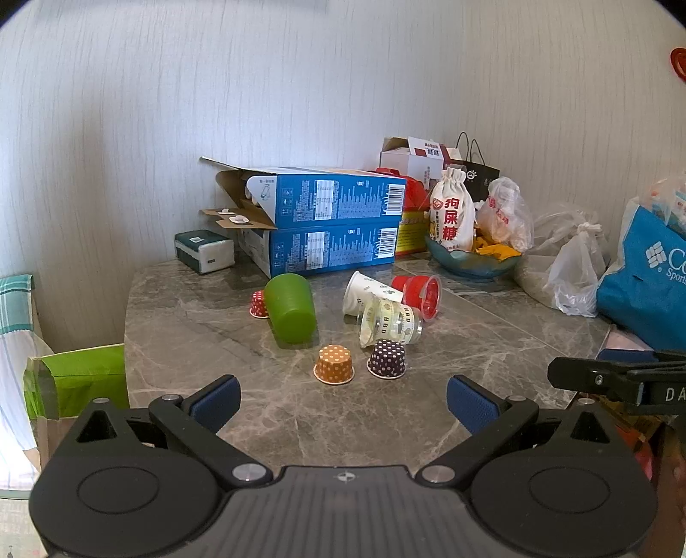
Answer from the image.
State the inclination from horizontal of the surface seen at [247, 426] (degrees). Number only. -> 0
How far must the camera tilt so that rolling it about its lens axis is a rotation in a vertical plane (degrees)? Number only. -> 23
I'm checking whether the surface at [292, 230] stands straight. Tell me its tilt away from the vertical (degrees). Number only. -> 7
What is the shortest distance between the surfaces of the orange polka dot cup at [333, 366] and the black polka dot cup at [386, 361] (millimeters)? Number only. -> 25
